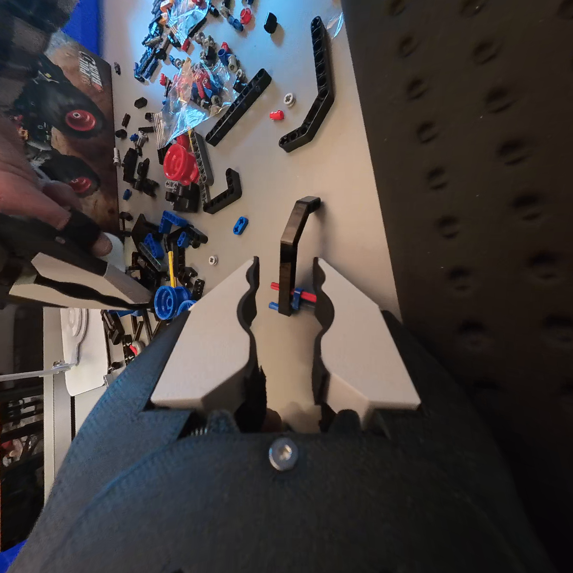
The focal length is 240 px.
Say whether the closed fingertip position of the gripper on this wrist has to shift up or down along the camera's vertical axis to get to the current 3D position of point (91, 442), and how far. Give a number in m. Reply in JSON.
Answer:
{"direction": "down", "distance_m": 0.051}

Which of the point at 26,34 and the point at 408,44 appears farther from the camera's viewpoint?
the point at 26,34

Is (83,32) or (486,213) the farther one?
(83,32)

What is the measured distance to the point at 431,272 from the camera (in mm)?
103

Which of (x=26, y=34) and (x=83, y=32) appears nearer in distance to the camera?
(x=26, y=34)

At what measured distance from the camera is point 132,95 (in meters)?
0.30

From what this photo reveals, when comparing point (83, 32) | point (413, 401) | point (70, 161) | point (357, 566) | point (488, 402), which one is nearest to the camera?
point (357, 566)

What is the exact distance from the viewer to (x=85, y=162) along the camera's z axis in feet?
0.96

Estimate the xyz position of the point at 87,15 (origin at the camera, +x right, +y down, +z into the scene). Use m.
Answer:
(-0.289, -0.394, 0.350)

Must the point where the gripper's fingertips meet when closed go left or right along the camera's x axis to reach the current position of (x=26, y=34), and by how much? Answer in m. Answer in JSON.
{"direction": "left", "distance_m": 0.165}

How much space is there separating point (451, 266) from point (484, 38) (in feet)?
0.29

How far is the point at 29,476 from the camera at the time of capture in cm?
144.0

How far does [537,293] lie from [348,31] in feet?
0.52

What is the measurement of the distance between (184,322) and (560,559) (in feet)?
0.49

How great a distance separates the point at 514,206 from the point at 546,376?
0.200ft

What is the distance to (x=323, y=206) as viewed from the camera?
15.3 centimetres

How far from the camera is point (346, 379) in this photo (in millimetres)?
68

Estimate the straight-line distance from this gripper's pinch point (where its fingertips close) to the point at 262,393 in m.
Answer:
0.10

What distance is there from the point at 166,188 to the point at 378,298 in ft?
0.77

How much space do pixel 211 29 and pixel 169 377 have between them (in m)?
0.30

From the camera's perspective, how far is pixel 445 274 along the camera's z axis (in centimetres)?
10.0

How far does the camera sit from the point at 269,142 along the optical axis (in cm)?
17.9

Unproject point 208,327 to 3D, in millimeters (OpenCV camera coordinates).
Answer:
(-28, 15, 86)

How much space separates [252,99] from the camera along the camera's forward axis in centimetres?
18.5

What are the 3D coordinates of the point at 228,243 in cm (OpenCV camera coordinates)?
(-4.8, -3.6, 20.0)

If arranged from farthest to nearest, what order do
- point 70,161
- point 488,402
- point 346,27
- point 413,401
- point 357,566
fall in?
1. point 70,161
2. point 346,27
3. point 488,402
4. point 413,401
5. point 357,566

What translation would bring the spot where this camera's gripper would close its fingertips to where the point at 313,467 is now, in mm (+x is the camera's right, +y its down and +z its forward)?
(5, 51, -105)
